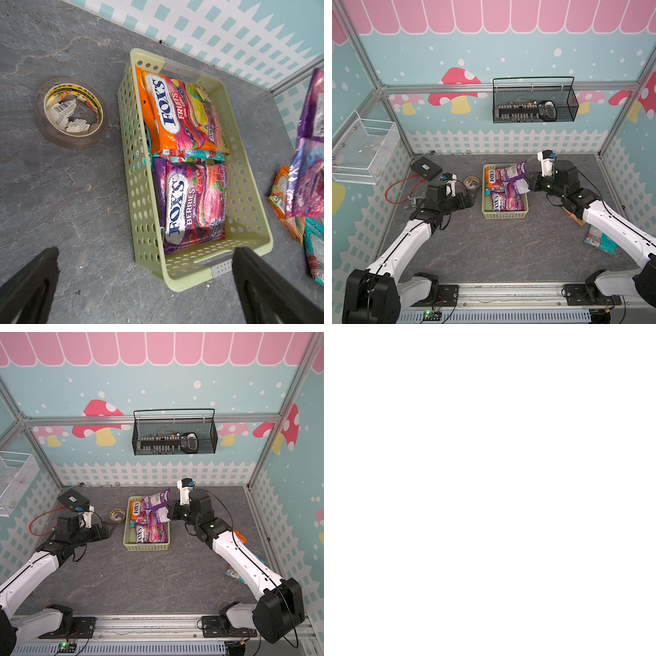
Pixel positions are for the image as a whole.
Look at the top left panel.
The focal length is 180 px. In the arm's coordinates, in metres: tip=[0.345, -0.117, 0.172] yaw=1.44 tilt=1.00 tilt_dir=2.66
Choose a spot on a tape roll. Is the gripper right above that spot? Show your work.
Tape roll: at (71, 112)
Where the gripper would land: (81, 253)
Error right in the image ≈ -0.042 m
Error up in the image ≈ 0.167 m
Image right, in the arm's axes = (cos(yaw), sin(yaw)) = (cos(1.44), sin(1.44)) = (0.130, 0.991)
Image up, in the arm's axes = (-sin(yaw), cos(yaw)) = (-0.991, 0.130)
Move = error right × image right + error up × image up = -0.042 × (0.130, 0.991) + 0.167 × (-0.991, 0.130) = (-0.171, -0.020) m
Goal = tip + move = (0.345, -0.117) + (-0.171, -0.020) = (0.174, -0.137) m
Length of the move = √((-0.171)² + (-0.020)²) = 0.172 m
Lined up (within 0.02 m)? 0.172 ≥ 0.02, so no
